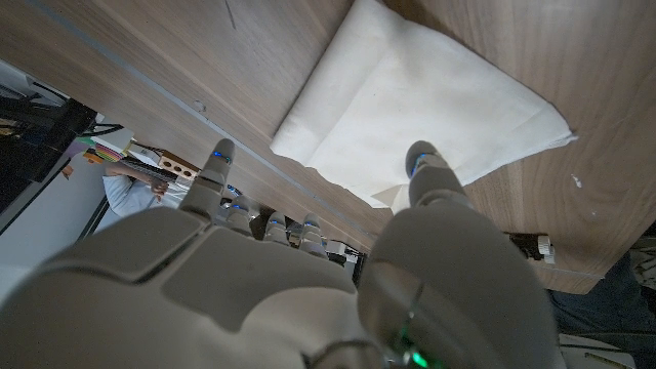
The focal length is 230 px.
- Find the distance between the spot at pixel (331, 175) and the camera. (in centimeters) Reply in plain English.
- The spot at pixel (331, 175) is at a depth of 35.2 centimeters.
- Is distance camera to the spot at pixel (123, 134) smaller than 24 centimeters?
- Nope
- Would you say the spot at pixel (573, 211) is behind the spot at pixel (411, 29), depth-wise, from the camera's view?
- Yep
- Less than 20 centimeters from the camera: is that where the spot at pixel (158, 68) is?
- Nope
